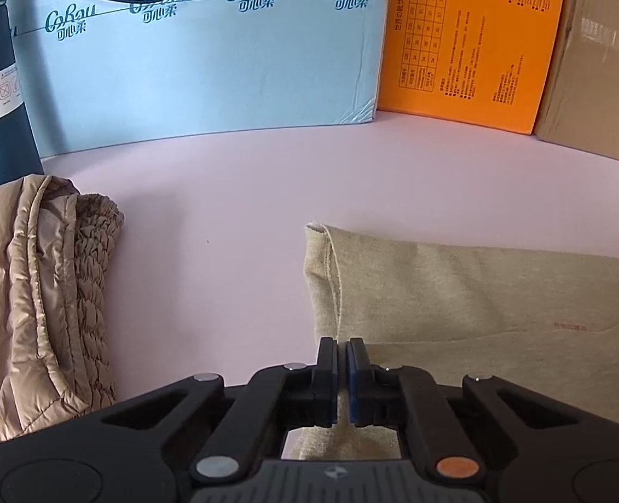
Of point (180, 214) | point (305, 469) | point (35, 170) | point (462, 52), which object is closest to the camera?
point (305, 469)

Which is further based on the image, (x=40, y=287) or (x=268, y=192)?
(x=268, y=192)

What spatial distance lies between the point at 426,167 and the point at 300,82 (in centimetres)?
14.5

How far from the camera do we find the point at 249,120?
15.44 inches

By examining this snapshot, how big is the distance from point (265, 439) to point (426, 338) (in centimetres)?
14.3

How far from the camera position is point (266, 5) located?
316mm

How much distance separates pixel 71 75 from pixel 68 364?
29.7 centimetres

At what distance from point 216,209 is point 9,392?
19.5cm

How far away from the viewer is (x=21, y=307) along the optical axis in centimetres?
16.3

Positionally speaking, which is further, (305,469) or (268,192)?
(268,192)

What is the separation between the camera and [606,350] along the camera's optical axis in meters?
0.186

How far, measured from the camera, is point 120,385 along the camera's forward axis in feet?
0.591

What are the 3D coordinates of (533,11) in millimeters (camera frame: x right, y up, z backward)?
(235, 260, -336)

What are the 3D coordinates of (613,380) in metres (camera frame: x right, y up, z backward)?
(0.165, -0.072, -0.171)

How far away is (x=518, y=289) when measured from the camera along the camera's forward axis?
22.2 centimetres

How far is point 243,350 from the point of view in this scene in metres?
0.200

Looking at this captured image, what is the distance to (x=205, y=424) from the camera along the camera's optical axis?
0.082 m

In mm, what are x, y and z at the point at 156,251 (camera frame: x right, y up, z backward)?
(-100, 0, -257)

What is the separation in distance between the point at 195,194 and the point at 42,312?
168 mm

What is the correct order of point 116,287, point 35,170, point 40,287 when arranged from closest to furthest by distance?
point 40,287
point 116,287
point 35,170

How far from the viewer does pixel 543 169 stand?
364 mm

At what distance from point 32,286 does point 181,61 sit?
0.251 m

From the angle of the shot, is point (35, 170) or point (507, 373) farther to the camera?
point (35, 170)
